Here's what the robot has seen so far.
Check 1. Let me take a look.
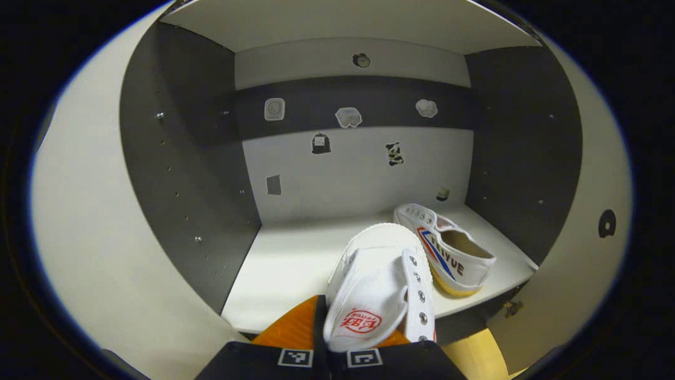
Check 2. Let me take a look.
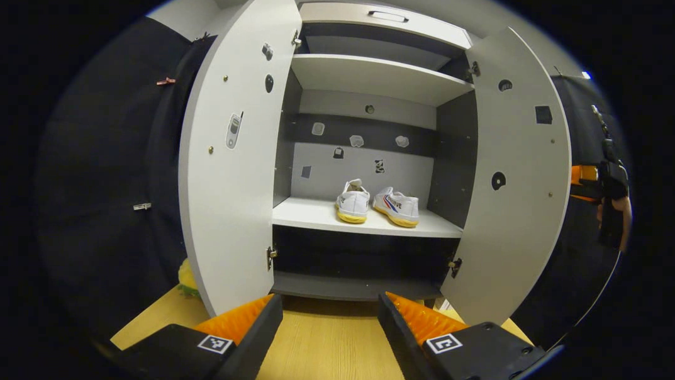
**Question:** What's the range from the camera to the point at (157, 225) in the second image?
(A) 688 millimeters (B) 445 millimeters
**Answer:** A

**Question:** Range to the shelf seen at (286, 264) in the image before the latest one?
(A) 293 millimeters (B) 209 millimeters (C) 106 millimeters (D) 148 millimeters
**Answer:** A

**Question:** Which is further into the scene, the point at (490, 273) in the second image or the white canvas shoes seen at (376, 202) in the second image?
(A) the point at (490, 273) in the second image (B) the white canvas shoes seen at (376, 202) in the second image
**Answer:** B

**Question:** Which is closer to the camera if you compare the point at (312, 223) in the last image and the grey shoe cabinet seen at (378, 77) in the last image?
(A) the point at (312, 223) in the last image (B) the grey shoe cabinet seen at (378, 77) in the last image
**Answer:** A

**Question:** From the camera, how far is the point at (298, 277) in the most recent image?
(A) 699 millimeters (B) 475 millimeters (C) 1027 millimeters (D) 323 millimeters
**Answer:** B

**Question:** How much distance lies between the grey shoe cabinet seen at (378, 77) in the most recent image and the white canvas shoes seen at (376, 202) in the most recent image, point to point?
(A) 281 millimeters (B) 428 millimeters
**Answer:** B

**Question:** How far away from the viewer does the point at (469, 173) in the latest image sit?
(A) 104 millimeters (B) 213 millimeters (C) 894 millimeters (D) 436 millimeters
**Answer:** D

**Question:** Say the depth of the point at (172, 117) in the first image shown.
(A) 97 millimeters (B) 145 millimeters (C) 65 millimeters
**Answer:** B

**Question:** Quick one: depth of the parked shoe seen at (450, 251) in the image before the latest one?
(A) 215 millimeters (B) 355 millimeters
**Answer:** A

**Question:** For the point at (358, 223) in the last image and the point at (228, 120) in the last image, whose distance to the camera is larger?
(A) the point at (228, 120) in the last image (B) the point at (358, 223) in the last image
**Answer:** B

